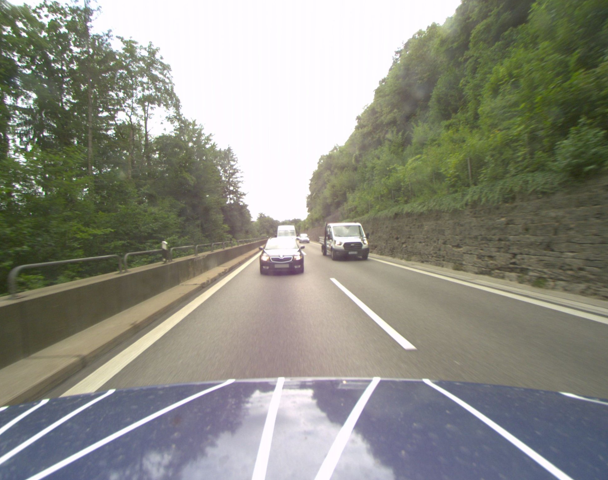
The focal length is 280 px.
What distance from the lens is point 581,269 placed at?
21.1 ft

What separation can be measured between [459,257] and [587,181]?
4.25m

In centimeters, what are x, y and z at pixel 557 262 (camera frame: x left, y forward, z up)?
(-575, 697, -52)

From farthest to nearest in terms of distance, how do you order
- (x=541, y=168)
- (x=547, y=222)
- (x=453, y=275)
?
(x=453, y=275) → (x=541, y=168) → (x=547, y=222)

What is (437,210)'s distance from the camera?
1260 centimetres

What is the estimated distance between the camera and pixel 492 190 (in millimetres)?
9567

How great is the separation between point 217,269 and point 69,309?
9.06 m

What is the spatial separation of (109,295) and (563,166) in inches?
403

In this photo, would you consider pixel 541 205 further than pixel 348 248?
No

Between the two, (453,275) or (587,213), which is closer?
(587,213)

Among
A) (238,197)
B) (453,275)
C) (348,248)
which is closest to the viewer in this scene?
(453,275)

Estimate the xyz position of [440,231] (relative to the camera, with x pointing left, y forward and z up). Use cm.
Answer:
(-558, 1228, 37)

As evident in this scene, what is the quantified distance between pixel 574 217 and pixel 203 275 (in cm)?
1081

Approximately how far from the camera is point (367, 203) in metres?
26.9

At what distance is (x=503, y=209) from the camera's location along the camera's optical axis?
901 cm

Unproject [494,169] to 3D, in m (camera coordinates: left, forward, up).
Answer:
(-6.20, 9.80, 2.30)

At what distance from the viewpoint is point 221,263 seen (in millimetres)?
13702

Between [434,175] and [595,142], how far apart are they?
7.49 metres

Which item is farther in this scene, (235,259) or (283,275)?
(235,259)

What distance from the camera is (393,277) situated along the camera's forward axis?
33.7 ft

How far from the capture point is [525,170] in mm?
8688

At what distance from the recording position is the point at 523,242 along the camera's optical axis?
8.04 meters

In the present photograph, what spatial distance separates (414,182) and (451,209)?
5.77m
